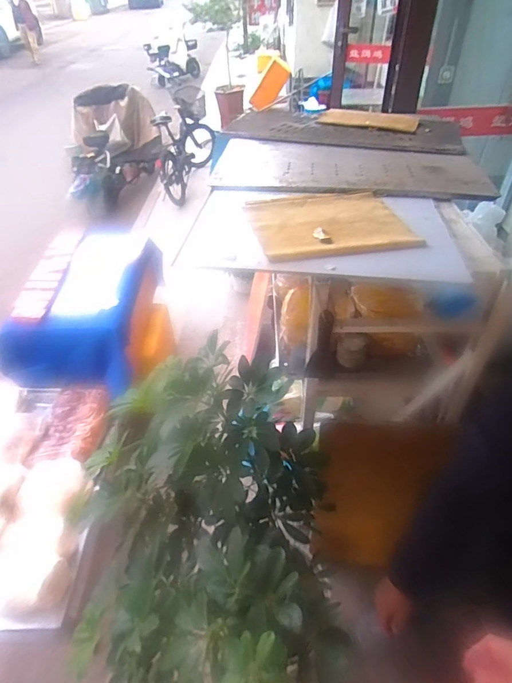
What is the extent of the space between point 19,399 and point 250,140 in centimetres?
136.2

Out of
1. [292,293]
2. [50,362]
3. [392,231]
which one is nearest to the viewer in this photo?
[392,231]

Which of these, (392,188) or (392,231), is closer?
(392,231)

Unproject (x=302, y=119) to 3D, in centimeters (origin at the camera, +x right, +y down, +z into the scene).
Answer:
(17.4, -82.9, 155.9)

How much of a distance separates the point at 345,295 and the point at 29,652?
1.59 metres

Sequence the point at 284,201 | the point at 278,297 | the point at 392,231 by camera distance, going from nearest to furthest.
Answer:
the point at 392,231, the point at 284,201, the point at 278,297

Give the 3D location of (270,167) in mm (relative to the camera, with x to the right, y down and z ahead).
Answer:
(42, -505, 1208)

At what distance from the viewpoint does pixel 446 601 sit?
117.4 centimetres

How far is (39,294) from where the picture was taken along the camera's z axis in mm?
1721

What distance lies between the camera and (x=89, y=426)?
5.126ft

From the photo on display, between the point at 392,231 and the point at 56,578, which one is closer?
the point at 392,231

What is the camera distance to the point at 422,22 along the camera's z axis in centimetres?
150.4

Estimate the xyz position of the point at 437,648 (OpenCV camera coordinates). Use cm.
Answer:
(51.3, 86.5, 117.7)

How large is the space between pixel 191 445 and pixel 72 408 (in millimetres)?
961

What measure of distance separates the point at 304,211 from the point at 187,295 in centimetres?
157.6

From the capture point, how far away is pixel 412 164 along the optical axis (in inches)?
48.81

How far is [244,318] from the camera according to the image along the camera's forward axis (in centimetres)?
232.9

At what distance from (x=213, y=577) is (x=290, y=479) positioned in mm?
261

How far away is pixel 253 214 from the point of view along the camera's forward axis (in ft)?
3.27

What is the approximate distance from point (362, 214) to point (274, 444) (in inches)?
22.77

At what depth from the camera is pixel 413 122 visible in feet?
4.70

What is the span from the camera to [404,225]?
0.98 meters

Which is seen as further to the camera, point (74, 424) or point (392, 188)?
point (74, 424)
